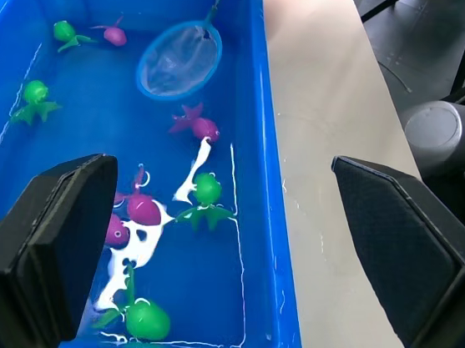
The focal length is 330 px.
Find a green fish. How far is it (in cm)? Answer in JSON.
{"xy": [36, 91], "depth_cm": 23.7}
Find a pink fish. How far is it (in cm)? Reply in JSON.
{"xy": [203, 127], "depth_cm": 23.6}
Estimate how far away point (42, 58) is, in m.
0.264
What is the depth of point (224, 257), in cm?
19.4
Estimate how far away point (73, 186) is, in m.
0.069
